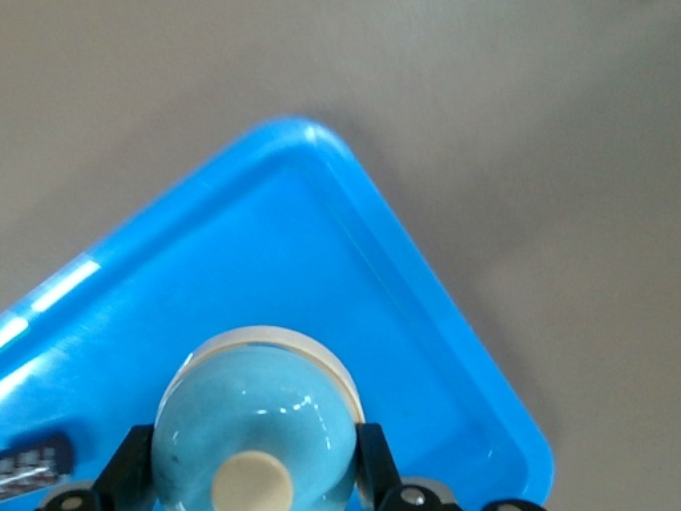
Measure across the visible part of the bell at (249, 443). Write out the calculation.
Actual size ≈ 5.3 cm
Opposite edges: (153, 431), (353, 457)
Apparent size = √((353 − 153)² + (457 − 431)²) = 202 px
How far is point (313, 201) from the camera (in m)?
0.292
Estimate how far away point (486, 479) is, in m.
0.303
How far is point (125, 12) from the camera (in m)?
0.282
